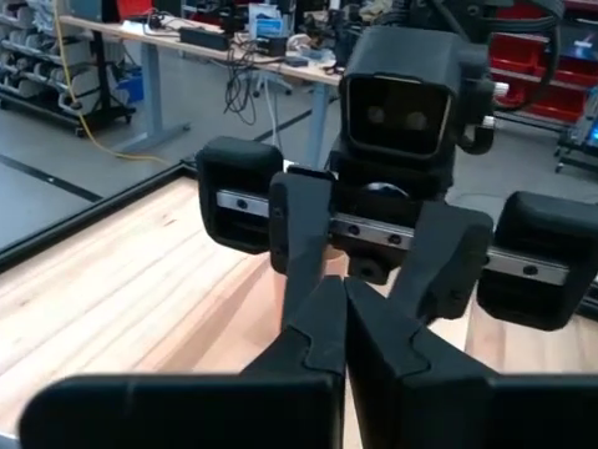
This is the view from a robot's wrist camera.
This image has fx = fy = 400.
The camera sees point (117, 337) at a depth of 17 in.
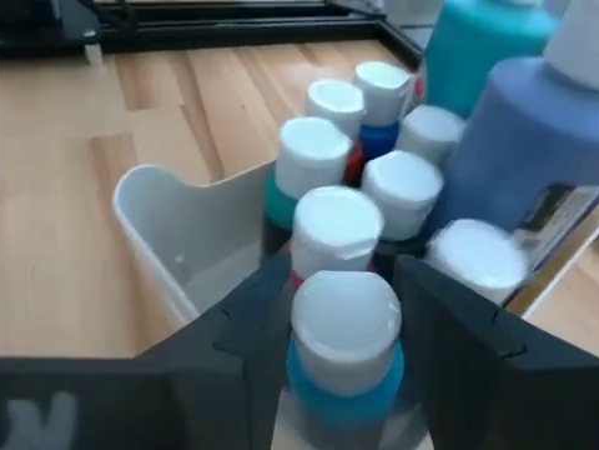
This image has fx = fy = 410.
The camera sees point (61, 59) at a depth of 15 in.
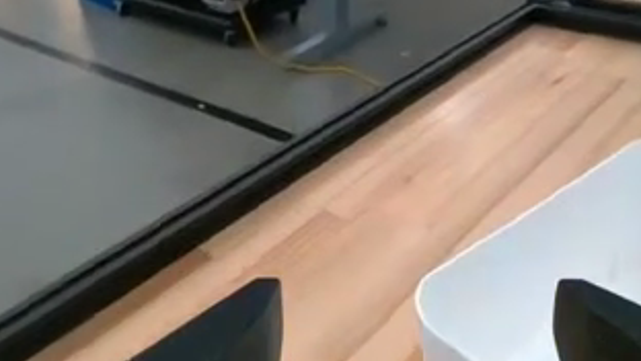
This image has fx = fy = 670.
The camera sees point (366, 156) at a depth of 20 in.
